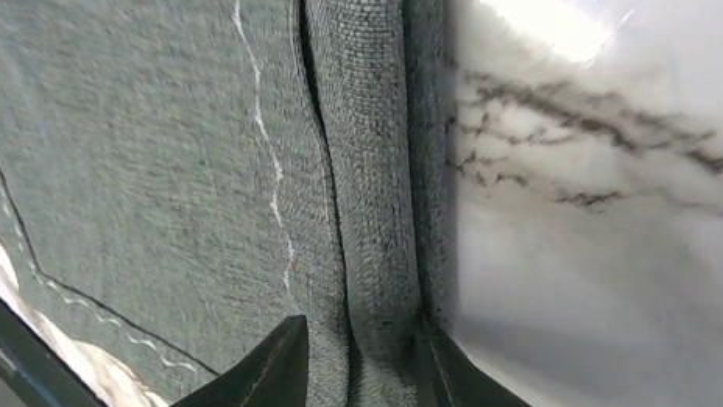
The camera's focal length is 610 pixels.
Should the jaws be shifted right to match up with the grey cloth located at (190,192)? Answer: no
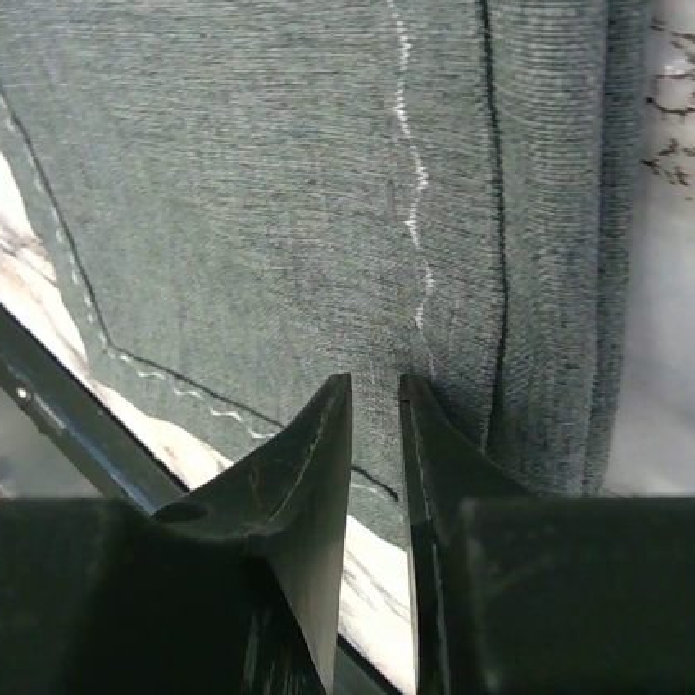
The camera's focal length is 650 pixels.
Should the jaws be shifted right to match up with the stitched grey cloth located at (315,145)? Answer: no
